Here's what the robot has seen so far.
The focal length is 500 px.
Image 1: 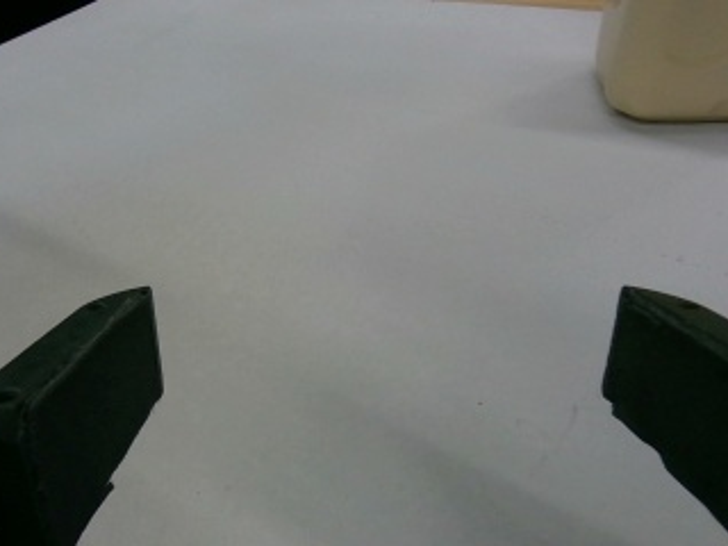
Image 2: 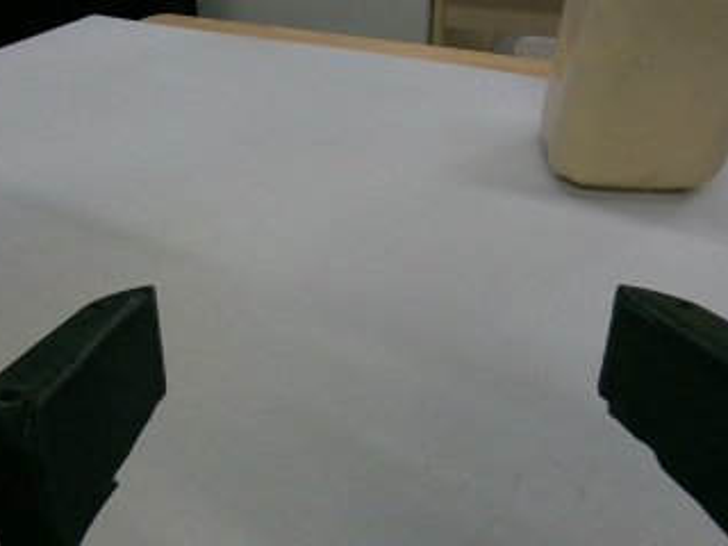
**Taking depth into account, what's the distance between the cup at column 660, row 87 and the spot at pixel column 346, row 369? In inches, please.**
7.1

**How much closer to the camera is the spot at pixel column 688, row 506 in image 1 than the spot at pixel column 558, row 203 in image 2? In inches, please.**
5.0

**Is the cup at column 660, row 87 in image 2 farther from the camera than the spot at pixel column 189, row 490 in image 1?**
Yes.

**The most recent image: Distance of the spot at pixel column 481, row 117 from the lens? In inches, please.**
13.0

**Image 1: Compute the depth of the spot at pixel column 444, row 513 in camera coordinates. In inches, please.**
5.2

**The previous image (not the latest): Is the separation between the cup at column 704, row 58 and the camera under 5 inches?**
No.

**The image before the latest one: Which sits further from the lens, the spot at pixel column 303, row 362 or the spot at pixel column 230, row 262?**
spot at pixel column 230, row 262

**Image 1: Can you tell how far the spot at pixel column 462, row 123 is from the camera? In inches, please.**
10.6

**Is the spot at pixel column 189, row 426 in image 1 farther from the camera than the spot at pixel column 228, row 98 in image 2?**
No.

